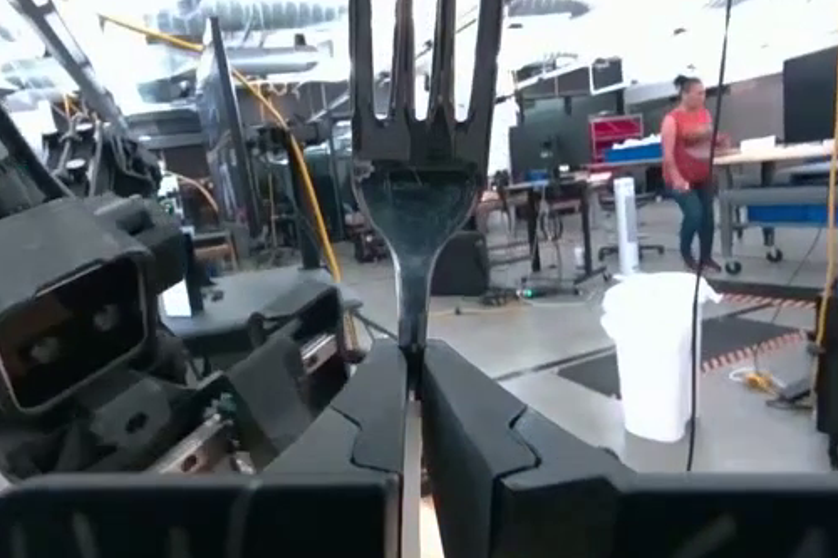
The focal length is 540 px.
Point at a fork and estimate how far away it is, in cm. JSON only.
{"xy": [421, 156], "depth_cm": 9.7}
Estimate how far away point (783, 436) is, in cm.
208.1
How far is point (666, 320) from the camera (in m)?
1.992
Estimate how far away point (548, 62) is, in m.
5.439
